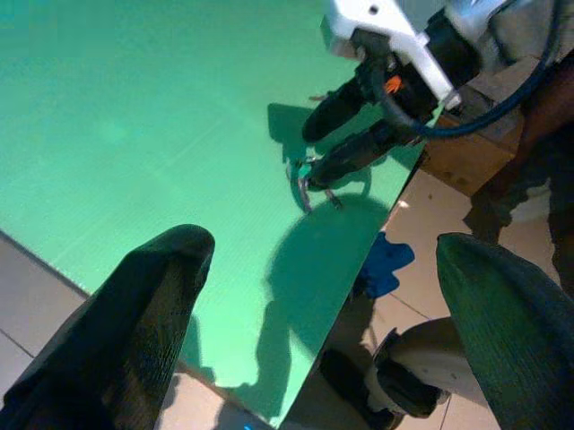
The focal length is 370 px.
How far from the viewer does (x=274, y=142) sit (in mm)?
301

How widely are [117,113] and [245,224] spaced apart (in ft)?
0.45

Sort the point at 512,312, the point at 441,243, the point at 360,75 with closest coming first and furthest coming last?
the point at 512,312, the point at 441,243, the point at 360,75

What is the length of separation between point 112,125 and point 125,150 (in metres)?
0.03

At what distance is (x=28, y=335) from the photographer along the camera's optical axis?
67.0cm

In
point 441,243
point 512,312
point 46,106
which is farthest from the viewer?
point 46,106

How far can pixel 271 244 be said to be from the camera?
0.25 metres

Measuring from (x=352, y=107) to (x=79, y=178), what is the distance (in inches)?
7.70

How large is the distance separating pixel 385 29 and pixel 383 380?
1.392ft

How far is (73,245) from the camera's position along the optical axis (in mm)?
221

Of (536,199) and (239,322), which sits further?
(536,199)

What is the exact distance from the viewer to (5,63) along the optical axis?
28.3 cm

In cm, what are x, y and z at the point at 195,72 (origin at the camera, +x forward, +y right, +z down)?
(32.6, -8.5, -13.0)

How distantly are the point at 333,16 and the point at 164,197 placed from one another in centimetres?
15.5

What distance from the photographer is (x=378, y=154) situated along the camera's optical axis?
0.802ft

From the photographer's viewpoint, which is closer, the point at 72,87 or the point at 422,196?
the point at 72,87

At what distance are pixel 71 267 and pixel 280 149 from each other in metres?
0.17

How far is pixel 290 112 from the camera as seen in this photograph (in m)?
0.32

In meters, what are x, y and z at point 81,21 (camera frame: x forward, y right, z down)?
(0.330, -0.190, -0.179)

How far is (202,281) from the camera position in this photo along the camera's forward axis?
0.10 meters

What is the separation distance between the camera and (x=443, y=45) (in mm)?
212

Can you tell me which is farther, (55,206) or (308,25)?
(308,25)

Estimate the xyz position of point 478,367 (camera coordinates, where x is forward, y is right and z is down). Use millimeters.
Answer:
(82, 43, 34)
